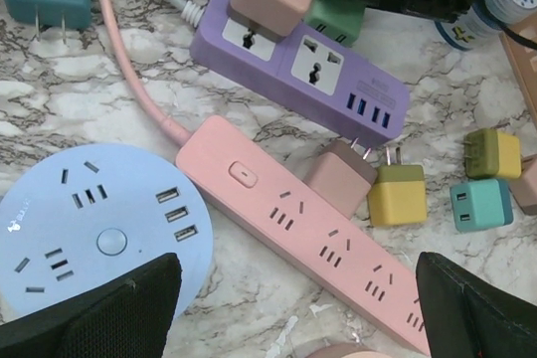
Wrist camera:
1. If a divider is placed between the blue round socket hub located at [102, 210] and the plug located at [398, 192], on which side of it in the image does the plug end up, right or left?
right
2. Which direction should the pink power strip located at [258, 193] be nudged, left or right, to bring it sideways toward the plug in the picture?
right
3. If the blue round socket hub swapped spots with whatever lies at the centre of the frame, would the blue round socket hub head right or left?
right
